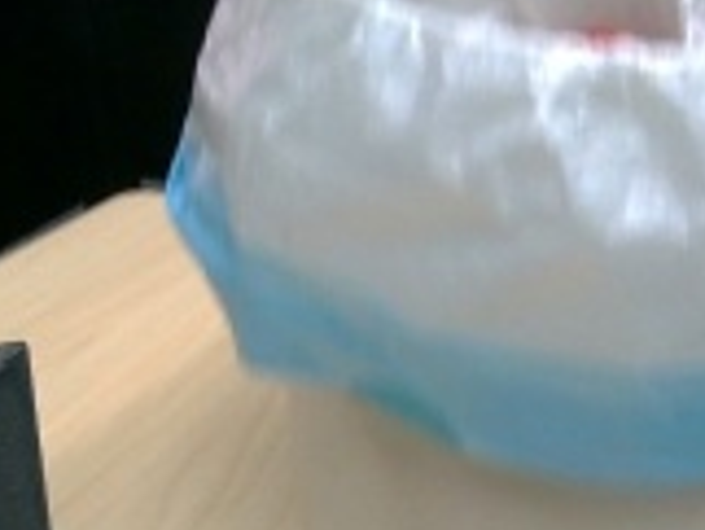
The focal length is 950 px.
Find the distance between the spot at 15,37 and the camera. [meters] The camera is 1.598 m from the spot at 15,37.
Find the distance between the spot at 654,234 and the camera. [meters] It's 0.160 m away.
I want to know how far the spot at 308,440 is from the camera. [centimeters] 30.9 cm from the camera.
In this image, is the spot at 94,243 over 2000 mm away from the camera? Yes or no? No.
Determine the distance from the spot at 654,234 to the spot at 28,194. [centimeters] Straight line: 166.9 cm.
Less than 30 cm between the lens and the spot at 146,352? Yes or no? No.
